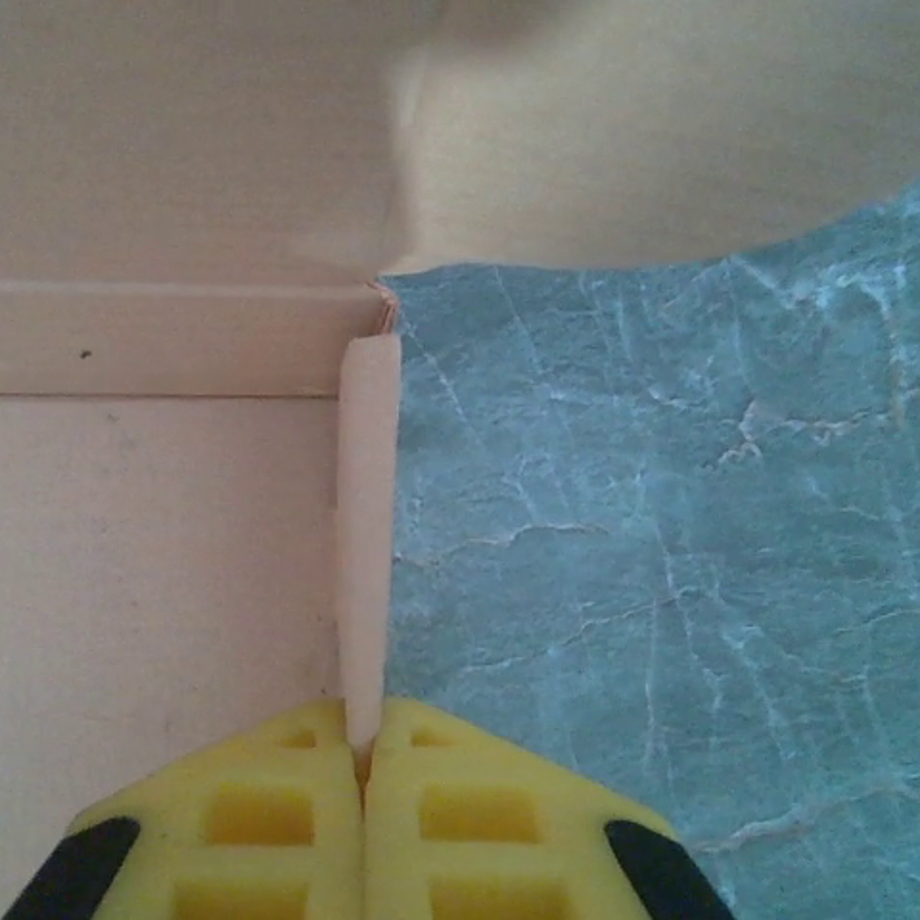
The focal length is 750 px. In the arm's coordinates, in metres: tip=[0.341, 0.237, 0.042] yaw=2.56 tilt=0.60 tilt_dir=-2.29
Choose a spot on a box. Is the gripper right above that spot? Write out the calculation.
Box: at (20, 598)
Going straight down, the gripper lands at: (356, 696)
Gap right in the image ≈ -0.052 m
Gap up in the image ≈ 0.016 m
Image right, in the arm's axes = (cos(yaw), sin(yaw)) = (cos(2.56), sin(2.56)) = (-0.836, 0.549)
Image up, in the arm's axes = (-sin(yaw), cos(yaw)) = (-0.549, -0.836)
Move = gap right × image right + gap up × image up = -0.052 × (-0.836, 0.549) + 0.016 × (-0.549, -0.836) = (0.035, -0.042) m
New position = tip + move = (0.341, 0.237) + (0.035, -0.042) = (0.376, 0.195) m
Distance to move = √(0.035² + (-0.042)²) = 0.055 m
Lined up (within 0.02 m)? 0.055 ≥ 0.02, so no
